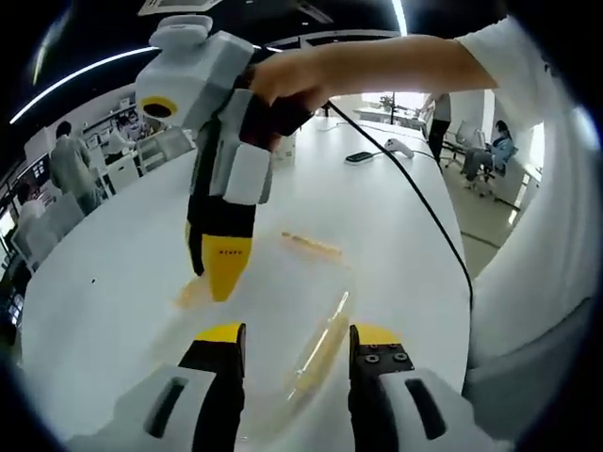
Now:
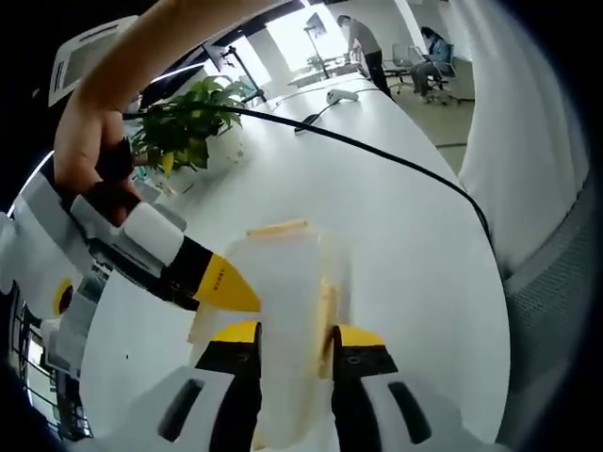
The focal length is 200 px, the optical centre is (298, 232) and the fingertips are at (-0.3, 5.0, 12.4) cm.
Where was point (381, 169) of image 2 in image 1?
[407, 230]
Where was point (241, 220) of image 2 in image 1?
[276, 217]
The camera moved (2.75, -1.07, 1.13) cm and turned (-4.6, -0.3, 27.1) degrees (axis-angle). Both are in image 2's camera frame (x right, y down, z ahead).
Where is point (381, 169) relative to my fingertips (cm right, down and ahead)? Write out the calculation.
Match in image 1: (407, 230)
Lens distortion: too large to triangulate
Depth: about 28.9 cm
Right of the camera: about 13.2 cm
Down from the camera: about -10.2 cm
From the fingertips = (right, down, depth) - fingertips = (13.2, -10.2, 28.9) - (-0.3, 5.0, 12.4) = (13.5, -15.2, 16.5) cm
Between the fingers? no
